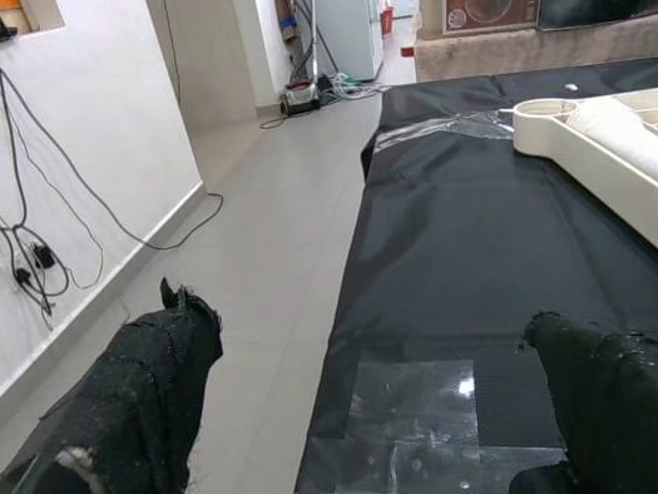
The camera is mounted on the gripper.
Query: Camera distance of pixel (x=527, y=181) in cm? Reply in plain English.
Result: Looks like 40.7 centimeters.
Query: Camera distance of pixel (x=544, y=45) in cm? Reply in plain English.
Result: Looks like 93.8 centimeters.
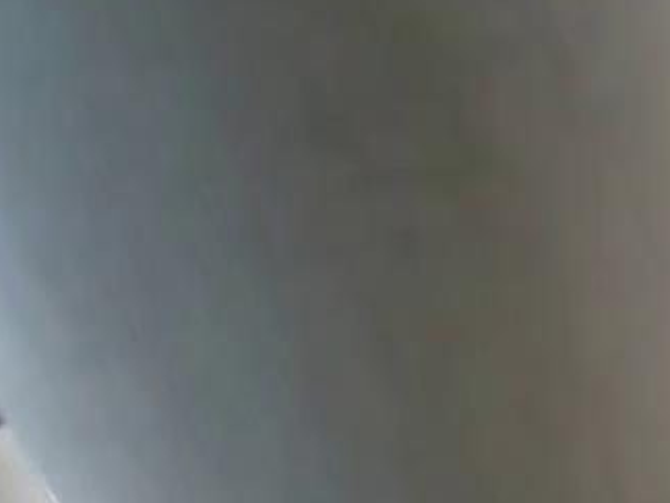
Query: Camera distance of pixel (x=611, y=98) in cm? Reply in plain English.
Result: Looks like 4.3 centimeters.
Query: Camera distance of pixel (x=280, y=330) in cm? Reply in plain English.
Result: Looks like 4.7 centimeters.
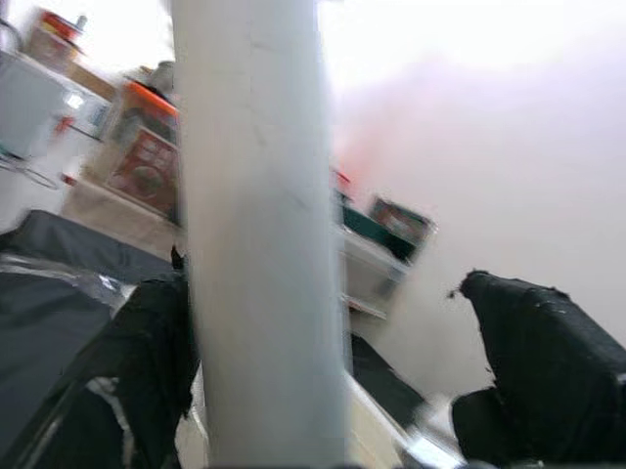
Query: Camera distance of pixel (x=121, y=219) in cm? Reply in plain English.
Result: Looks like 88.0 centimeters.
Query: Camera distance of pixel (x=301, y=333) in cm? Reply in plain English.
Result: Looks like 6.8 centimeters.
